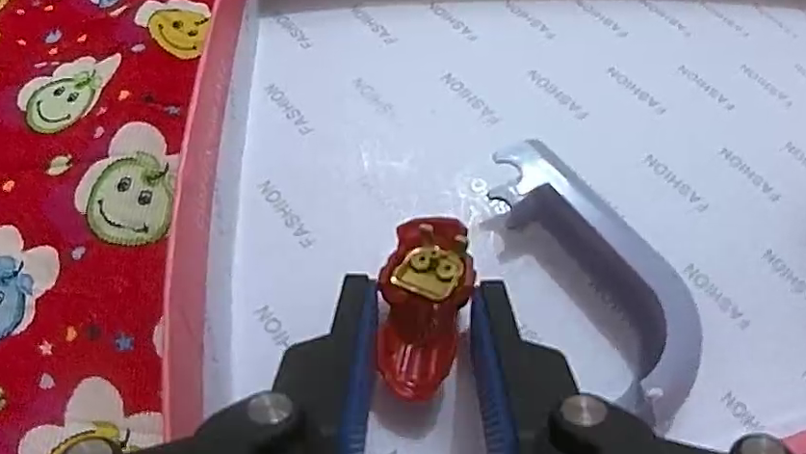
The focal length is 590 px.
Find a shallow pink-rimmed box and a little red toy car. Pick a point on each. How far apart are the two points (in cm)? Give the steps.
Shallow pink-rimmed box: at (212, 103), depth ≈ 13.5 cm
Little red toy car: at (424, 314), depth ≈ 11.5 cm
Gap across the image ≈ 6.7 cm
Depth gap = 13.5 - 11.5 = 2.0 cm
Straight-line distance = sqrt(gap across the image^2 + depth gap^2) = sqrt(6.7^2 + 2.0^2) = 7.0 cm
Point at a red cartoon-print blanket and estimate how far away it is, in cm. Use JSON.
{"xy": [38, 85], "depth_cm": 17.2}
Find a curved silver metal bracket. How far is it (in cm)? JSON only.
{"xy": [621, 257], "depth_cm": 12.2}
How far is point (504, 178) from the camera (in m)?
0.152
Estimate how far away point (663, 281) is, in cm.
11.8
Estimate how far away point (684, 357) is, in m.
0.107
